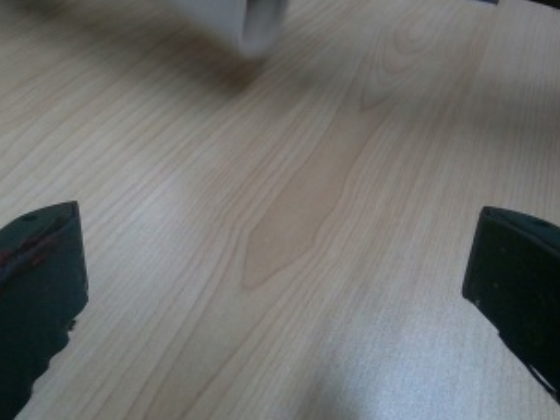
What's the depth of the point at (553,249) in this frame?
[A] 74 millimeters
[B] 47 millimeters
A
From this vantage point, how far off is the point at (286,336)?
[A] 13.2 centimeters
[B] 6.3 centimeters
A
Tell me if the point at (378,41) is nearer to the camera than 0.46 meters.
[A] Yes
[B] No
A
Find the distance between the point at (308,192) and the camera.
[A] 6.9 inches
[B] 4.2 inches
A
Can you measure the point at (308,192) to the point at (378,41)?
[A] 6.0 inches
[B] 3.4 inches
A
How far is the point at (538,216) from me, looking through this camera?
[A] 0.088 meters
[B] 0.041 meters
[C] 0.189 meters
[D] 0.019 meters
C
